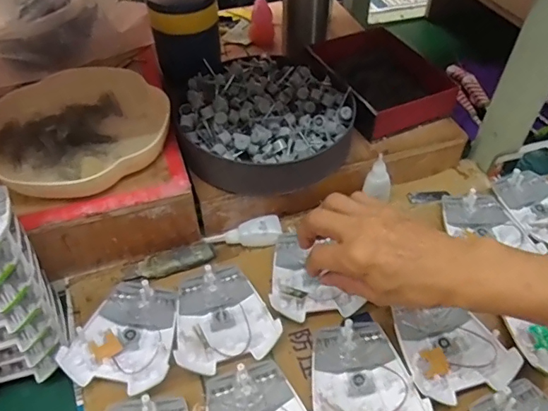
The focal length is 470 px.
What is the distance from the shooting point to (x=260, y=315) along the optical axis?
0.479m

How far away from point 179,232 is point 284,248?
121 mm

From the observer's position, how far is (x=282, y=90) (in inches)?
23.56

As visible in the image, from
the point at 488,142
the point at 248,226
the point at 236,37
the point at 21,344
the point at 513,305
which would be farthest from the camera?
the point at 236,37

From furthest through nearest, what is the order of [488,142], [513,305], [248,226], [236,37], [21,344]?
[236,37] → [488,142] → [248,226] → [21,344] → [513,305]

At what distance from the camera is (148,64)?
2.110 feet

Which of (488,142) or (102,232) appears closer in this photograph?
(102,232)

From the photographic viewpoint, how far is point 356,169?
1.873ft

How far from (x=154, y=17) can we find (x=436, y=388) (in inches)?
21.16

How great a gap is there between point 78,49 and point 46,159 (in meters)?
0.253

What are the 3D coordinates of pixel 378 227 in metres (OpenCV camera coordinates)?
(0.086, 0.018, 0.385)

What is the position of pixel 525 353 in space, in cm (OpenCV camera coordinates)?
(24.1, 14.2, 45.0)

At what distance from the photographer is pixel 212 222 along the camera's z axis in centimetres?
55.3

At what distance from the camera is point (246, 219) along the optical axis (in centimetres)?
56.2

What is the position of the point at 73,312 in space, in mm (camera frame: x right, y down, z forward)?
(-214, 114, 500)

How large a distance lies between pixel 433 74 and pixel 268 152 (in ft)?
0.863

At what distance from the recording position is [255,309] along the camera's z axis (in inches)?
19.09

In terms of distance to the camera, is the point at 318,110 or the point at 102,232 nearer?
the point at 102,232

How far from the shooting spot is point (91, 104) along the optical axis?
584mm

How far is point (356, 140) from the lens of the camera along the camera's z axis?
592 millimetres

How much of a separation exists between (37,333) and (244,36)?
1.760 ft

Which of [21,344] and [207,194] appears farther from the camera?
[207,194]

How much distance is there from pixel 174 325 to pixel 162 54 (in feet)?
1.233
